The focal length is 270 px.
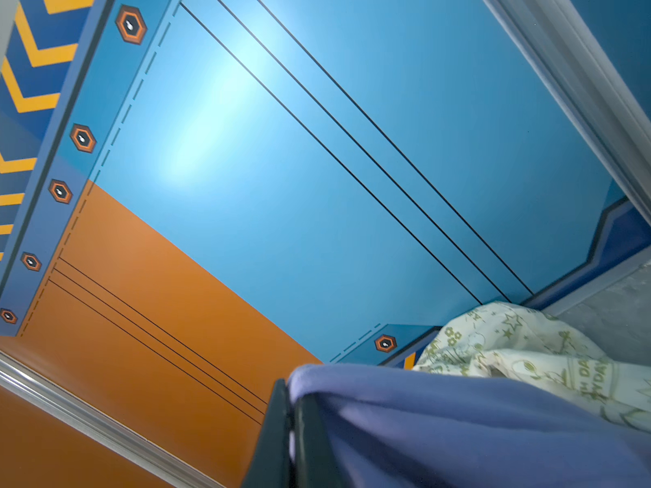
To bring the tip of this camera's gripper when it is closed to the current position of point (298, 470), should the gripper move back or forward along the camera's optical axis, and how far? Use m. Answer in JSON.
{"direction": "back", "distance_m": 0.032}

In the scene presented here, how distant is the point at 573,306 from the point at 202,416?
83.7 centimetres

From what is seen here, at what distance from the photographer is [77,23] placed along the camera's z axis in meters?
0.36

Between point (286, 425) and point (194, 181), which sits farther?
point (194, 181)

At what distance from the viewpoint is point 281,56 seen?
0.38 meters

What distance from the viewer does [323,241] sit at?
0.50m

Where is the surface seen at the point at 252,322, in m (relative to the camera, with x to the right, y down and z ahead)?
(-0.161, 0.159, 0.584)

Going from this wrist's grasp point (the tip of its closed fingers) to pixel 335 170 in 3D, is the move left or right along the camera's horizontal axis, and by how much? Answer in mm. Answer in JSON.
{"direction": "right", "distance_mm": 26}

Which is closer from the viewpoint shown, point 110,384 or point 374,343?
point 374,343

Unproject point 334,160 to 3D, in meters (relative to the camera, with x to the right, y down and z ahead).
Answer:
(0.012, -0.127, 0.443)

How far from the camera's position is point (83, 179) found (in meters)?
0.45

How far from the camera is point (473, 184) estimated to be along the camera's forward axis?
1.515ft

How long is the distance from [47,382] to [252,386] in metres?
0.57

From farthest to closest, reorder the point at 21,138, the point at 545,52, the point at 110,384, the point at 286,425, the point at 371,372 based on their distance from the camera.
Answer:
1. the point at 110,384
2. the point at 21,138
3. the point at 545,52
4. the point at 371,372
5. the point at 286,425

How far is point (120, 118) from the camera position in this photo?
413 mm

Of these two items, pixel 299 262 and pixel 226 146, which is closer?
pixel 226 146

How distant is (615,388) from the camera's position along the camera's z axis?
1.113ft

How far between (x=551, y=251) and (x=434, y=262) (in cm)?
18.5

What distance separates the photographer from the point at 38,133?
42.1 centimetres

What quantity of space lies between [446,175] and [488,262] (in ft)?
0.57

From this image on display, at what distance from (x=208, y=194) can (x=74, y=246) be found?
32.8 centimetres

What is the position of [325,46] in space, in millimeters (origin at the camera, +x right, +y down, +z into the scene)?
(-2, -259, 379)

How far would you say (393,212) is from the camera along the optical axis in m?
0.48

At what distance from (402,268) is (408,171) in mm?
167

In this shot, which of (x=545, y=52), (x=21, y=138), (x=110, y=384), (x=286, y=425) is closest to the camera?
(x=286, y=425)

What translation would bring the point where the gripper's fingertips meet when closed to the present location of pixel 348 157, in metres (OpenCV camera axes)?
(0.047, -0.178, 0.347)

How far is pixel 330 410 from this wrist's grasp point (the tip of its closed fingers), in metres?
0.01
